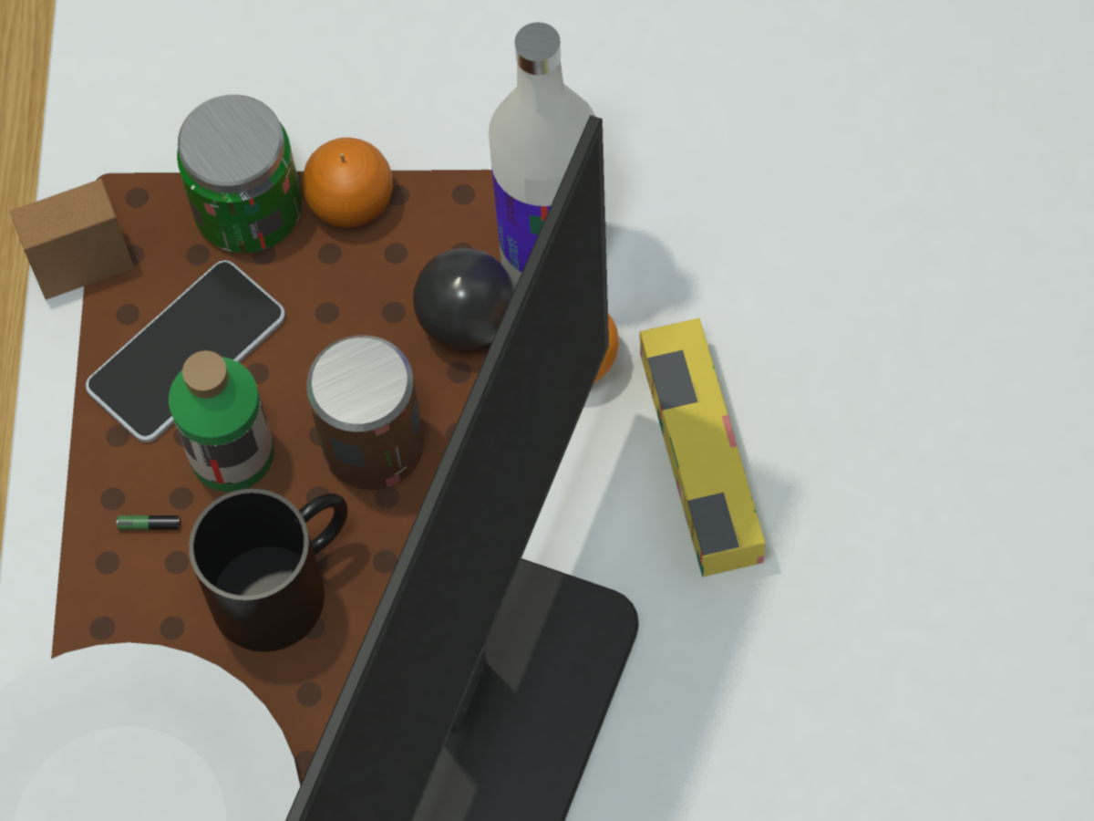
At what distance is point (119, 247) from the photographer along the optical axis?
6.737 feet

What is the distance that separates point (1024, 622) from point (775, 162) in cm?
40.7

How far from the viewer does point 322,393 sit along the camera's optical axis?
1.92 m

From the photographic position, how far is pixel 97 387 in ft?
6.68

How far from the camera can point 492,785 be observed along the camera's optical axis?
6.227 feet

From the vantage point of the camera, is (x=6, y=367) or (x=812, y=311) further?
(x=6, y=367)

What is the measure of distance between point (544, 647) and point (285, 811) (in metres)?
0.21

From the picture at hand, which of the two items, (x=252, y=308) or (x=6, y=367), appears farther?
(x=6, y=367)

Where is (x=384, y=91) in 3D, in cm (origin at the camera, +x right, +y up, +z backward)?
(-12.6, 24.6, -214.6)

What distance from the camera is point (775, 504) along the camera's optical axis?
1990 mm

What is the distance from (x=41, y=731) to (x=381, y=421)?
320 millimetres

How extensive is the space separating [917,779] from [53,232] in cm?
72.9

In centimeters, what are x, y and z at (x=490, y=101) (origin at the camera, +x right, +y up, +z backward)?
(-4.3, 23.8, -213.9)

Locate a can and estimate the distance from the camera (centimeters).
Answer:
(366,411), 190.9 centimeters

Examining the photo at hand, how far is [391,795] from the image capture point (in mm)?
1706

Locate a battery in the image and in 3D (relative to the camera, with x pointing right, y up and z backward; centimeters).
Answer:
(149, 523), at (-28.5, -8.1, -198.9)

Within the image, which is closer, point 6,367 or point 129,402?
point 129,402

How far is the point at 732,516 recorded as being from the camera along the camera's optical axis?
194.6cm

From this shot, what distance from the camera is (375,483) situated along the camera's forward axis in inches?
78.29
